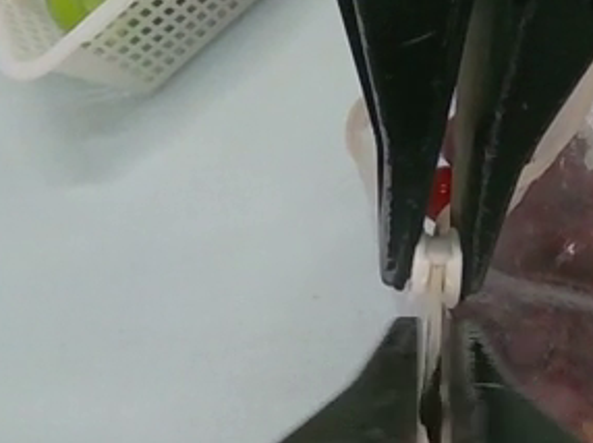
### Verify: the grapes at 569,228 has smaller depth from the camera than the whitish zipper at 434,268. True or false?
False.

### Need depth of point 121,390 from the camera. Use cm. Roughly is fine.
Around 55 centimeters.

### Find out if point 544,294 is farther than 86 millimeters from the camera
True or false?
True.

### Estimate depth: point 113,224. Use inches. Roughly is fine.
Around 24 inches.

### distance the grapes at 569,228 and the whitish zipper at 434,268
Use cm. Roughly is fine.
Around 8 centimeters.

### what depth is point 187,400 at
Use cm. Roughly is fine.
Around 52 centimeters.

